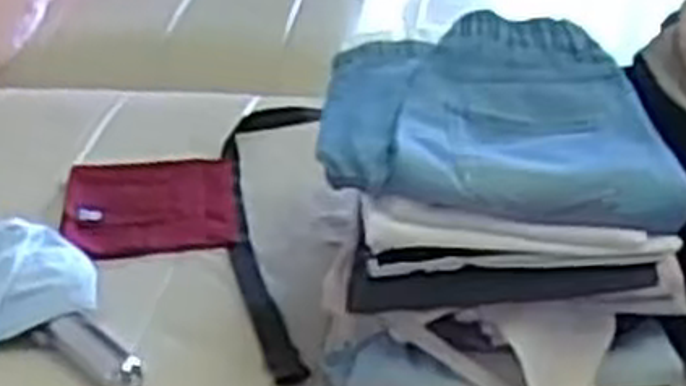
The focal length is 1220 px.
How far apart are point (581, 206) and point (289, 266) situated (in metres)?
0.321

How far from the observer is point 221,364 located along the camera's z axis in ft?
3.400

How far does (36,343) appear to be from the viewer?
1063mm

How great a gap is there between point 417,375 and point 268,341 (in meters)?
0.142

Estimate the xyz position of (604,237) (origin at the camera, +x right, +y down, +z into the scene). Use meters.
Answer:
(0.199, 0.034, 0.937)

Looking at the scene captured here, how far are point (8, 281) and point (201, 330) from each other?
180 millimetres

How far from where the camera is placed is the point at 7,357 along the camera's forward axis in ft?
3.422

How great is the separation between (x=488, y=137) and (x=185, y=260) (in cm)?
34.2

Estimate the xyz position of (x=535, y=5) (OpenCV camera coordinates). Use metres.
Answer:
(0.453, -0.440, 2.856)

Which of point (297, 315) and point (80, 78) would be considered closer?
point (297, 315)

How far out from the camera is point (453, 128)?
974 mm

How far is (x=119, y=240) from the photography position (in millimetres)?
1195

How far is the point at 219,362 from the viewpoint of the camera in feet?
3.403

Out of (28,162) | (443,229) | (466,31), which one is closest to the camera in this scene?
(443,229)

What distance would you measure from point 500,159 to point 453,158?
37mm

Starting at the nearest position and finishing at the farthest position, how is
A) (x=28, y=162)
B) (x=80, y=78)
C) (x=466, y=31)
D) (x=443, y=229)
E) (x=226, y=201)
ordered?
(x=443, y=229) < (x=466, y=31) < (x=226, y=201) < (x=28, y=162) < (x=80, y=78)

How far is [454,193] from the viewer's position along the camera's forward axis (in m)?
0.915

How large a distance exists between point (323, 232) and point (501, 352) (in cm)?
25.3

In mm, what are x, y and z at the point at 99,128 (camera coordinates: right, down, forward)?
(-285, -75, 1414)

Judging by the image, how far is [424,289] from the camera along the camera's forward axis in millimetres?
954

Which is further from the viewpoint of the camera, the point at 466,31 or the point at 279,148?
the point at 279,148

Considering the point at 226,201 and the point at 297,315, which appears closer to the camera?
the point at 297,315

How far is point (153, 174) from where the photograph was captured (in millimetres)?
1298
